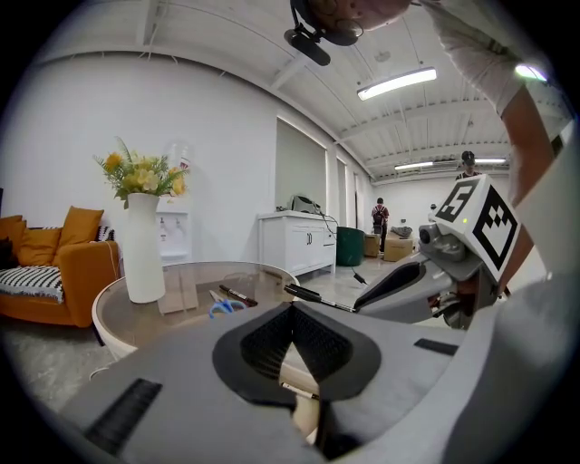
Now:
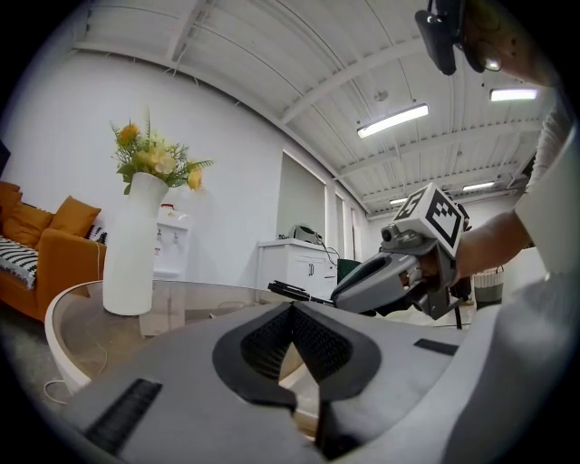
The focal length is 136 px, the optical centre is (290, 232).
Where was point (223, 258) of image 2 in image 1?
[225, 234]
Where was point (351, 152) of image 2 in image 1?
[352, 114]
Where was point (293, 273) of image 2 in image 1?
[291, 243]
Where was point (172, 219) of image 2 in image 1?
[172, 206]
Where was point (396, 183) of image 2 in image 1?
[402, 148]
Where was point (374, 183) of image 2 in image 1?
[379, 147]
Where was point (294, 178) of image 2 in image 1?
[291, 144]
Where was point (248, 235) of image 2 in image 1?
[247, 209]
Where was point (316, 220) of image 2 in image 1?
[316, 187]
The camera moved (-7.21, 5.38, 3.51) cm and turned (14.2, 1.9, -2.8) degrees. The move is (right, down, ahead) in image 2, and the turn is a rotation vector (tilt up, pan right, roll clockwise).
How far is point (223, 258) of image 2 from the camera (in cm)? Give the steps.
Match in image 1: (225, 234)
Lens distortion: small
With the camera's turn undone = (225, 234) rotated by (-14.2, -1.9, 2.8) degrees = (216, 265)
Disparity in x = 216 - 223 = -7 px, too small to triangulate
Depth by eye ≈ 125.8 cm
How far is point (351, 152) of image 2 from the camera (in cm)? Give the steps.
Match in image 1: (352, 114)
Lens distortion: too large to triangulate
Depth by eye ≈ 264.2 cm
